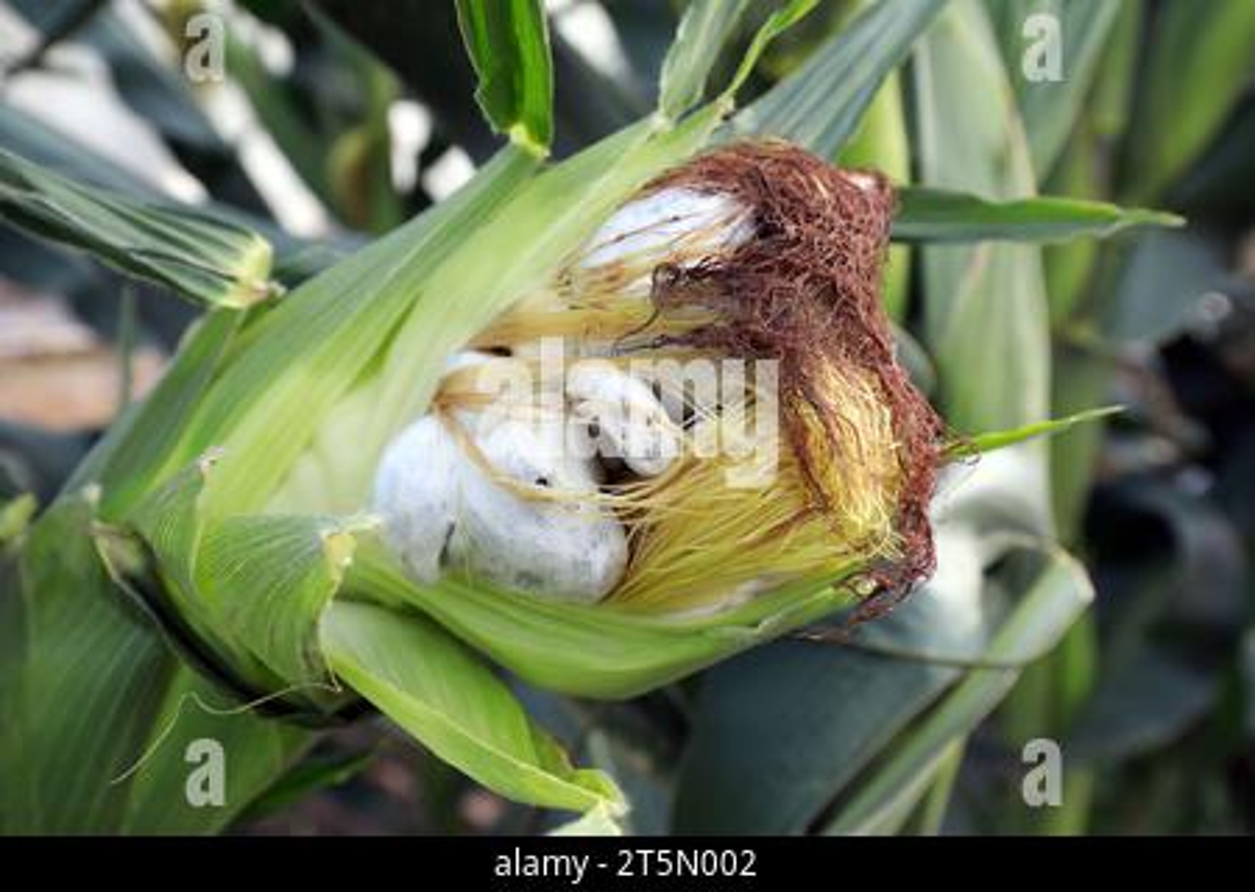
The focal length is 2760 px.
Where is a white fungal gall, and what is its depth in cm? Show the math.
Pixel: (497, 511)
Endpoints: (380, 469), (626, 553)
Span in pixels = sqrt((626 - 380)**2 + (553 - 469)**2) = 260 px
Actual span ~ 4.9 cm
Distance from the camera = focal length * actual span / span in pixels = 2760 * 4.9 / 260 = 52.0 cm
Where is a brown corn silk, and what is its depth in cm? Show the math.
Pixel: (818, 388)
Endpoints: (740, 143), (796, 578)
Span in pixels = sqrt((796 - 740)**2 + (578 - 143)**2) = 439 px
Actual span ~ 8.4 cm
Distance from the camera = focal length * actual span / span in pixels = 2760 * 8.4 / 439 = 52.8 cm
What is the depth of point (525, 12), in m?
0.56
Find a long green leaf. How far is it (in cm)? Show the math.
Pixel: (455, 706)
Endpoints: (330, 614), (620, 809)
Span in pixels = sqrt((620 - 330)**2 + (809 - 614)**2) = 349 px
Actual span ~ 6.9 cm
Distance from the camera = focal length * actual span / span in pixels = 2760 * 6.9 / 349 = 54.6 cm
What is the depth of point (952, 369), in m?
0.72
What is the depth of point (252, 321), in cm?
59.9
